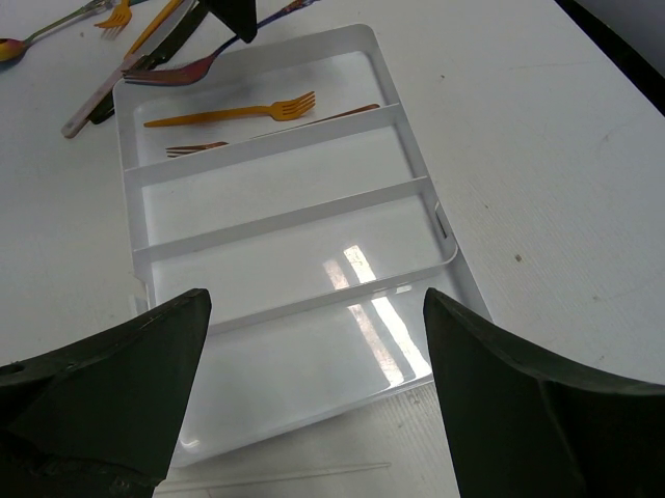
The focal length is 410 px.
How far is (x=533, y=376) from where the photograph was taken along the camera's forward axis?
74mm

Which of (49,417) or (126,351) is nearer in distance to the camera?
(49,417)

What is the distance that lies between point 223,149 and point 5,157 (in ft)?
0.774

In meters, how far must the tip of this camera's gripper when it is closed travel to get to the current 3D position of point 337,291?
0.204

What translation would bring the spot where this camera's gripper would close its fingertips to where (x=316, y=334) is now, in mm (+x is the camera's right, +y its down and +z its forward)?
(-8, 52, 200)

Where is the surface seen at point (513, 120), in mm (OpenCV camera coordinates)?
(184, -137, 411)

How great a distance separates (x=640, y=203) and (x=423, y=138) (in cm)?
21.3

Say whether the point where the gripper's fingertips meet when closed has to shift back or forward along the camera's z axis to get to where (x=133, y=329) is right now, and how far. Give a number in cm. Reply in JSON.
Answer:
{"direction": "back", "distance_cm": 4.7}

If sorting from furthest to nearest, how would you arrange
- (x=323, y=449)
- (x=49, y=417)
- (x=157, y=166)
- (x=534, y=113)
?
1. (x=534, y=113)
2. (x=157, y=166)
3. (x=323, y=449)
4. (x=49, y=417)

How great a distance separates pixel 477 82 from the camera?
426mm

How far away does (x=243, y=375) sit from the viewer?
340mm

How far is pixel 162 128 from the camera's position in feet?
1.364

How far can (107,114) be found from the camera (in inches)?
16.64

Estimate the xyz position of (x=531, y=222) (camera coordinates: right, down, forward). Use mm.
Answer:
(185, -30, 377)

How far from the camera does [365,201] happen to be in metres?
0.375

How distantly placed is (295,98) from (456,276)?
0.801ft

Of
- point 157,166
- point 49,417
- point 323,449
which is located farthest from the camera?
point 157,166

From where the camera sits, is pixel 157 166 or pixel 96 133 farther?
pixel 96 133

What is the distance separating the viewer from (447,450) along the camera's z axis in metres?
0.320

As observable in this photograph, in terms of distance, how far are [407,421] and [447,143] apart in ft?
0.864

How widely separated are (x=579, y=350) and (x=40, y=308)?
1.560 feet

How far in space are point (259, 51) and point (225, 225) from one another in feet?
0.611

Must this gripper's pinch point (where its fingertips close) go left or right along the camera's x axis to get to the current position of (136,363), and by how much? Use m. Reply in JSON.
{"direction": "left", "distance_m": 0.041}

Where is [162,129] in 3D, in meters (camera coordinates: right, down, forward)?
(-0.175, -0.130, 0.415)

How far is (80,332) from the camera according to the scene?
0.357 metres

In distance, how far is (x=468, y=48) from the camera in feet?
1.444

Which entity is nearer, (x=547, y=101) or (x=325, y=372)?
(x=325, y=372)
